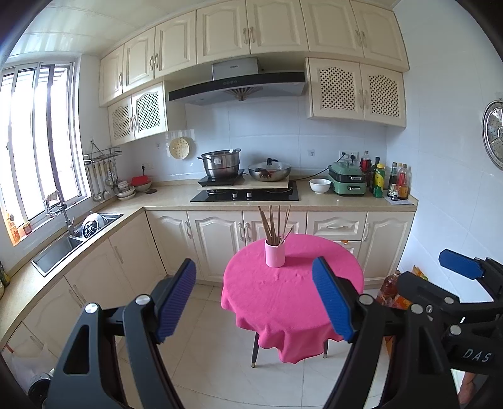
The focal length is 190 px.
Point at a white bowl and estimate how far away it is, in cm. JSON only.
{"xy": [320, 185], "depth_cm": 123.8}
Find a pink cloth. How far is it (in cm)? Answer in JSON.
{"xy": [292, 293], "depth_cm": 63.0}
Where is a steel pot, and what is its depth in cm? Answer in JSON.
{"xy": [220, 164], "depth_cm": 132.2}
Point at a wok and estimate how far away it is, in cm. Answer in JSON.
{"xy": [269, 170], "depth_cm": 126.1}
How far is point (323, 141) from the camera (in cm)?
147.0
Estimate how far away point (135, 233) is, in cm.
123.8
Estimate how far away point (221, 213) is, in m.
1.256
